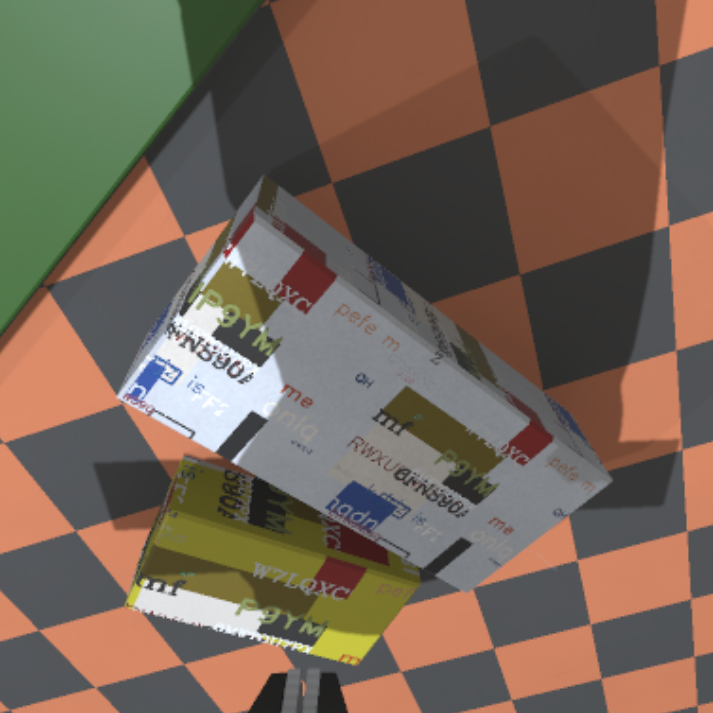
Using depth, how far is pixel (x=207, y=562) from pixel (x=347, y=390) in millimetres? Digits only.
58
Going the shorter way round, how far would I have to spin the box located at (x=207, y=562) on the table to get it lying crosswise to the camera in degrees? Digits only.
26
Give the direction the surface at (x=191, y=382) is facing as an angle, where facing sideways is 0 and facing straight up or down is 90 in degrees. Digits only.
90
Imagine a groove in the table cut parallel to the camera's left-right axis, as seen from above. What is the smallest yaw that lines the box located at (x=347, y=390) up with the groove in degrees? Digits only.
40
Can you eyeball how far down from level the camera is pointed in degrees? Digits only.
60
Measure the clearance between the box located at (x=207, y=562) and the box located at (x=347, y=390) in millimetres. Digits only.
8
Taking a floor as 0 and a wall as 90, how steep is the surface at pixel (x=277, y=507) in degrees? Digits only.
90
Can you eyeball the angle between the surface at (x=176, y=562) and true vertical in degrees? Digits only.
90
